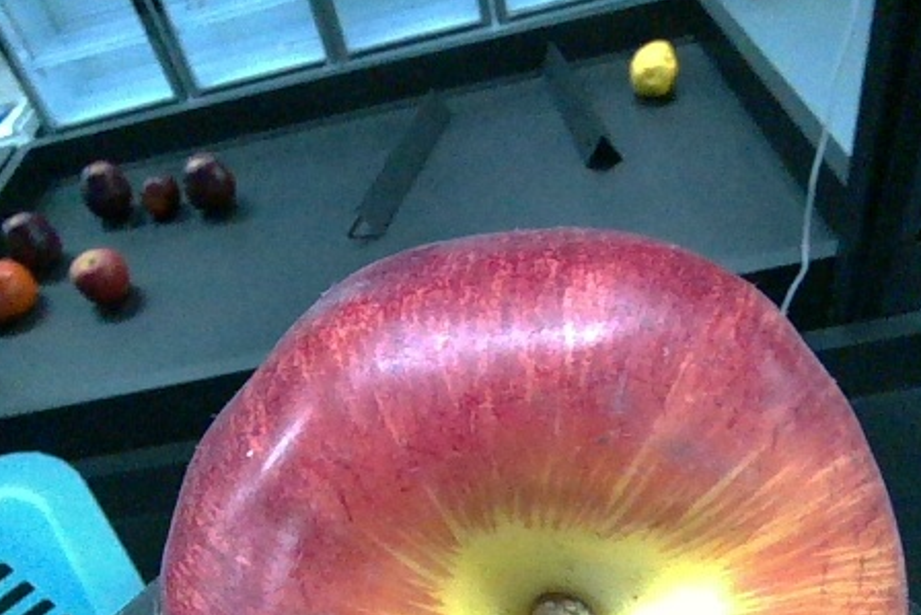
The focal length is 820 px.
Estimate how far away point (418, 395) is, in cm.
6.7
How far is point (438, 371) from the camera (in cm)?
6.7
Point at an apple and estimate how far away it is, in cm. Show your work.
Location: (543, 562)
Edges: (165, 560), (903, 560)
Apparent size = 903 - 165 = 738 px
Real size ~ 6.6 cm
Depth = focal length * real size / apparent size = 820 * 6.6 / 738 = 7.3 cm
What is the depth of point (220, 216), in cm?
124.5
